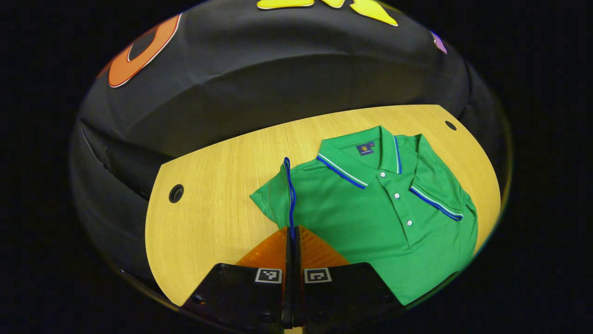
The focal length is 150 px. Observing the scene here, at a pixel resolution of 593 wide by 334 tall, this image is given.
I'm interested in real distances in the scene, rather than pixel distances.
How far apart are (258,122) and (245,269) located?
1.079 feet

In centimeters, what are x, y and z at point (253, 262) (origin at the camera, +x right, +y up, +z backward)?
(-2.8, -6.9, -7.9)

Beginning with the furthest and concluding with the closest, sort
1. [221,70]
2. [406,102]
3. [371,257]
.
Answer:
1. [406,102]
2. [221,70]
3. [371,257]

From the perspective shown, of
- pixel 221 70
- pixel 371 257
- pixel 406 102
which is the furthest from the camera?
pixel 406 102

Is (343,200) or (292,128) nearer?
(343,200)

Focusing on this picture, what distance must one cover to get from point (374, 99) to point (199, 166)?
0.485 m

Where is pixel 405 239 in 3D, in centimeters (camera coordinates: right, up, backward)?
(15.2, -10.6, -14.1)

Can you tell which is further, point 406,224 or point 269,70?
point 269,70

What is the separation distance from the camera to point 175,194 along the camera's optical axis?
0.866 feet

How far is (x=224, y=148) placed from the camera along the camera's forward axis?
326mm

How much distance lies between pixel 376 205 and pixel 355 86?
29.3 cm

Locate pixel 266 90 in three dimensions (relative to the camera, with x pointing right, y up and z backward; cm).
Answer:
(-5.8, 18.5, -25.6)

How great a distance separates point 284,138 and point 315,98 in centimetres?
12.5

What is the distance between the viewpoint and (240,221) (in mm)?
211

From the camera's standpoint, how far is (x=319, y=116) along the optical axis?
340 millimetres

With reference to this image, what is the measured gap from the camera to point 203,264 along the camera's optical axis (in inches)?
6.45

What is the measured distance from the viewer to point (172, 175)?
11.99 inches

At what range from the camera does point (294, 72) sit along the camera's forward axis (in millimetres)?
229

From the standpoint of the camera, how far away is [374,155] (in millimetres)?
240

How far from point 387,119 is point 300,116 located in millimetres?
222

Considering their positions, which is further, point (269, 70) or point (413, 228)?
point (269, 70)

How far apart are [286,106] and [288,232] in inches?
11.20

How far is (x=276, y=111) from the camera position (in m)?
0.306
